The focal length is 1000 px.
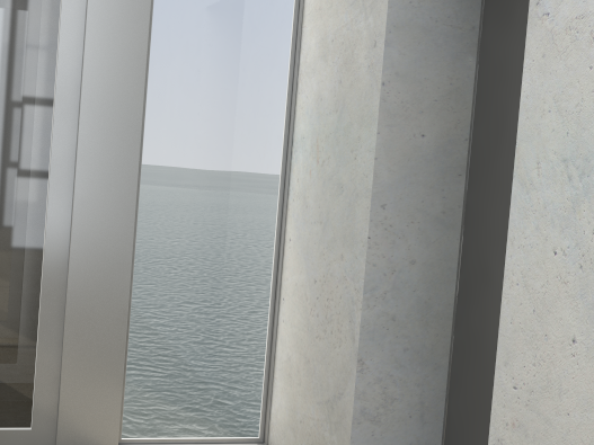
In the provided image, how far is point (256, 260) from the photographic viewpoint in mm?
4290

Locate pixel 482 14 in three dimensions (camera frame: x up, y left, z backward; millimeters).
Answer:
(723, -644, -3475)

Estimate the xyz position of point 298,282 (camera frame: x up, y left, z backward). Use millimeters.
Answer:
(-243, -4, -4091)

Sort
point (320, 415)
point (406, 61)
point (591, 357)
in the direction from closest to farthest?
point (591, 357)
point (406, 61)
point (320, 415)

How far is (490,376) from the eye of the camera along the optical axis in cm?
330

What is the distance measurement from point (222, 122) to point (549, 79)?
1.98 m

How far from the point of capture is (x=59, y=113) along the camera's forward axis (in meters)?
3.87

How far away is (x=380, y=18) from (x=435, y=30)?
19cm

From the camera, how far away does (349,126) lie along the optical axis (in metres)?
3.64

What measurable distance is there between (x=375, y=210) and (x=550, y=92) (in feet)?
3.60

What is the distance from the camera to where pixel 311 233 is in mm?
3970

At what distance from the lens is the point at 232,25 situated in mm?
4160

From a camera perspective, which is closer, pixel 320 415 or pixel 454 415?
pixel 454 415

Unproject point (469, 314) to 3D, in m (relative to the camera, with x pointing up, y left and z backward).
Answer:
(-0.32, -0.59, -3.46)

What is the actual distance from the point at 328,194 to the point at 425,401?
0.85 m

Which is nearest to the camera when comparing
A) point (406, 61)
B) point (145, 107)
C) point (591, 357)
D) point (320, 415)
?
point (591, 357)

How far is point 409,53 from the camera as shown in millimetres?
3420

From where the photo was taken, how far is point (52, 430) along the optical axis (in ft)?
13.1

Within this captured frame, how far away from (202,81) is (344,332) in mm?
1257

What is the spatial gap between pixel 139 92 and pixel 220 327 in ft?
3.47

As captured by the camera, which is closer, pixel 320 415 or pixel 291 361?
pixel 320 415

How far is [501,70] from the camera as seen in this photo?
11.0 feet

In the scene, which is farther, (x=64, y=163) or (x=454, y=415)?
(x=64, y=163)
